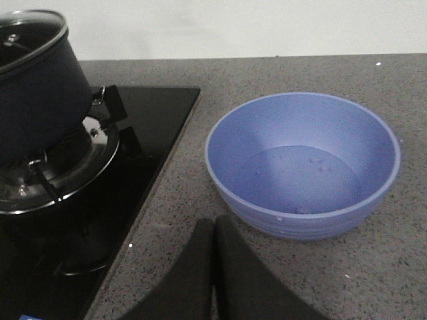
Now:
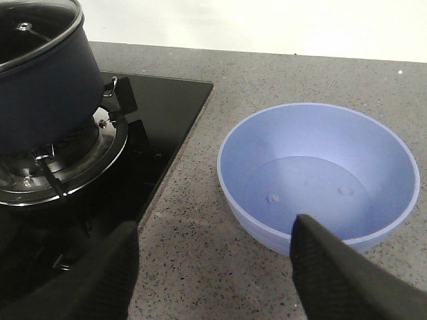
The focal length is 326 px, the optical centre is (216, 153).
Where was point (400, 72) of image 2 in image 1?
[379, 64]
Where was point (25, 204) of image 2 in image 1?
[20, 211]
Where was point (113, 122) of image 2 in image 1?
[104, 130]
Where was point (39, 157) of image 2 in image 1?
[31, 162]
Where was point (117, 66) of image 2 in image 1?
[106, 80]
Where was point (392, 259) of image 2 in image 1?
[384, 236]
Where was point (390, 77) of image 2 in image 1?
[369, 69]
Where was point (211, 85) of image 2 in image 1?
[198, 89]
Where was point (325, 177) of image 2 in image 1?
[313, 163]
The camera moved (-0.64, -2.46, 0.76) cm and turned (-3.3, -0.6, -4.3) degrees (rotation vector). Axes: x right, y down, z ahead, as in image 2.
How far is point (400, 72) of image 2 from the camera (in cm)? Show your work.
In image 1: (379, 64)
Lens distortion: small
With the camera's turn undone = (379, 64) rotated by (3.3, 0.6, 4.3) degrees = (393, 56)
Shift in y = 56 - 72 = -16 px
Pixels from centre = 56 - 153 = -97 px
Depth = (focal length * move down - pixels from centre * move ahead) / shift = (326 * (-2.46) - (-97) * 0.76) / (-16) = (-801.96 - (-73.72)) / (-16) = -728.24 / (-16) = 45.5 cm
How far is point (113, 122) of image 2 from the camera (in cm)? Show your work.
In image 1: (104, 130)
Lens distortion: small
With the camera's turn undone = (104, 130) rotated by (3.3, 0.6, 4.3) degrees = (110, 103)
Shift in y = 103 - 122 = -19 px
Pixels from centre = 103 - 153 = -50 px
Depth = (focal length * move down - pixels from centre * move ahead) / shift = (326 * (-2.46) - (-50) * 0.76) / (-19) = (-801.96 - (-38)) / (-19) = -763.96 / (-19) = 40.2 cm
